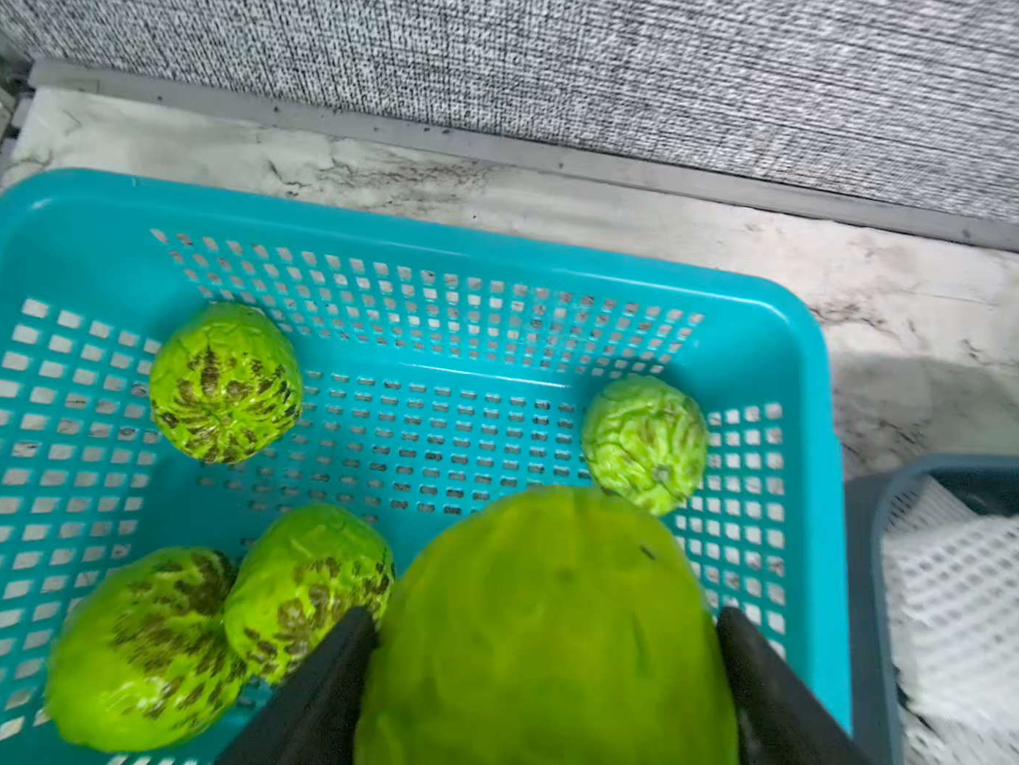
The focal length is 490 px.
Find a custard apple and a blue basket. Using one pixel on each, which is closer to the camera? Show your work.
Custard apple: at (546, 665), depth ≈ 6.7 cm
Blue basket: at (804, 376), depth ≈ 21.3 cm
Compare the depths: 6.7 < 21.3
Answer: custard apple
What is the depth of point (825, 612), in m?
0.192
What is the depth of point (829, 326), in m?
0.338
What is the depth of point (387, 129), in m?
0.345
